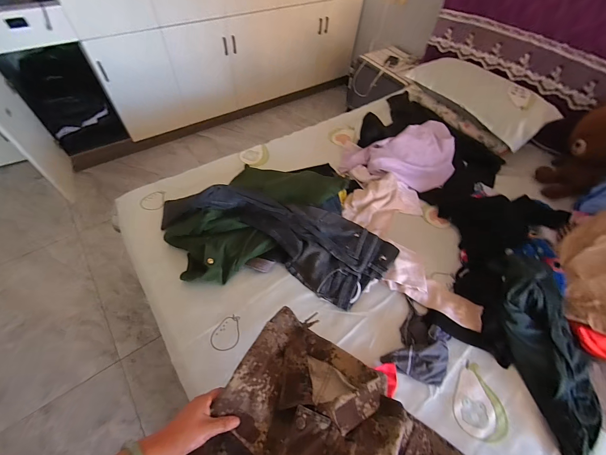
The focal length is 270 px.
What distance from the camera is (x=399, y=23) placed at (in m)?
1.999

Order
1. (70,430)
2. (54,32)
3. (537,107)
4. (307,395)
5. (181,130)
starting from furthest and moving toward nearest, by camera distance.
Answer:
(181,130), (54,32), (537,107), (70,430), (307,395)

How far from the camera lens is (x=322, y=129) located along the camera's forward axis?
1.444m

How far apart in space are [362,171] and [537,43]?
1.051 meters

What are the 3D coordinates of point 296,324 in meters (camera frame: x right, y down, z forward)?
(-0.015, 0.216, 0.600)

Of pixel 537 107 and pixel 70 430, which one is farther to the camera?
pixel 537 107

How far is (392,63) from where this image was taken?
6.528 feet

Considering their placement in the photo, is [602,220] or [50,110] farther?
[50,110]

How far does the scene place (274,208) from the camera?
95.2 cm

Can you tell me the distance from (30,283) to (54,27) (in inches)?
50.16

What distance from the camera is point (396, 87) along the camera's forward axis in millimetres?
1915

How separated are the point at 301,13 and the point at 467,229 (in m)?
1.974

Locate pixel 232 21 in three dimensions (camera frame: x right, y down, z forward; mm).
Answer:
(-460, -1349, 1766)

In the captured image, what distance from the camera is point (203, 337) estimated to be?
2.543ft

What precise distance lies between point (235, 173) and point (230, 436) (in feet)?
3.096

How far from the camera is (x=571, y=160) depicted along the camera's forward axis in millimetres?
1243

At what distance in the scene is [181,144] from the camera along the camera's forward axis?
2099 mm

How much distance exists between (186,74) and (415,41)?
5.429 ft

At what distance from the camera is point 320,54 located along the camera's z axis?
2.390m

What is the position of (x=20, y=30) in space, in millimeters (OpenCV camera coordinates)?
(-1334, -929, 1276)

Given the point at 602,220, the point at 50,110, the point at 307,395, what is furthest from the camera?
the point at 50,110

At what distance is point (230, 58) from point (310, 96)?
94.3 centimetres

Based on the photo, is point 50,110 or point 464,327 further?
point 50,110
